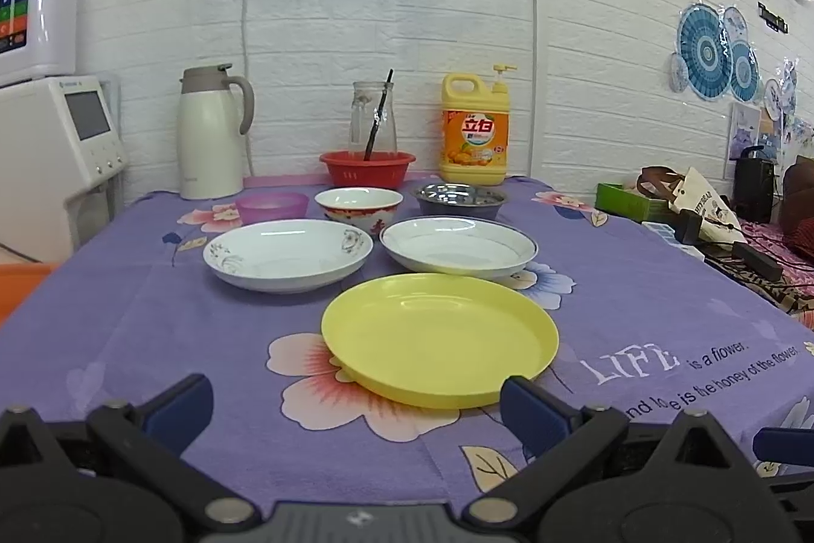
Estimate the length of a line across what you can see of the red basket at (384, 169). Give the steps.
Physical span ≈ 14.6 cm
Edge pixels: (327, 168), (405, 170)
Span in pixels = √((405 − 327)² + (170 − 168)²) = 78 px
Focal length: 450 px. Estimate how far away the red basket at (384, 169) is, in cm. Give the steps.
Distance = focal length × physical span ÷ span in pixels = 450 × 14.6 ÷ 78 = 84.2 cm
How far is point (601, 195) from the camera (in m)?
1.087
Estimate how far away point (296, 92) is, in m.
0.907
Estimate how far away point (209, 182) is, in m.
0.811
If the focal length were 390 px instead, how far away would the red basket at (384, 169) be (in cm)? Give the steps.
Distance = focal length × physical span ÷ span in pixels = 390 × 14.6 ÷ 78 = 73.0 cm
